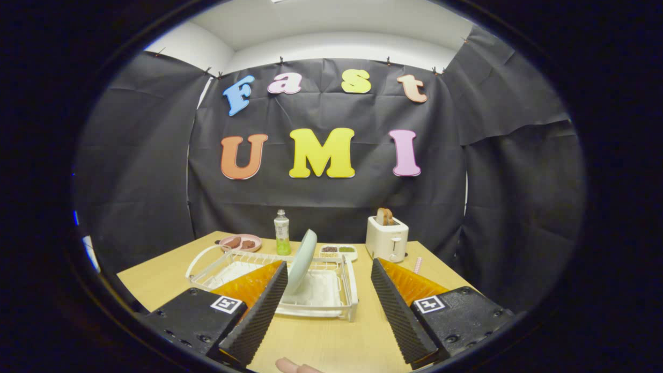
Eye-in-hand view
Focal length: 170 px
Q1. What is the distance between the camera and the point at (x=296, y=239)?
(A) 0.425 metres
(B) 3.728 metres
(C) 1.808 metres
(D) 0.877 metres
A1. (D)

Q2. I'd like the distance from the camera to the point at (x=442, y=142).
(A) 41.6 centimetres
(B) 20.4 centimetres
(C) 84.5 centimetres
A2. (C)

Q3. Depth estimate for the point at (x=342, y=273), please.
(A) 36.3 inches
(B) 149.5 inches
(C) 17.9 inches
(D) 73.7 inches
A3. (C)

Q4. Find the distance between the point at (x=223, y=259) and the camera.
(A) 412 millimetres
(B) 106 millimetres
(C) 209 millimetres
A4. (A)

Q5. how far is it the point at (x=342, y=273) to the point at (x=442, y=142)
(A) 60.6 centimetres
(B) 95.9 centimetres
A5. (B)

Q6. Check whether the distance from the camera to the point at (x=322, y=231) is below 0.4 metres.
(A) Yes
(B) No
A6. (B)

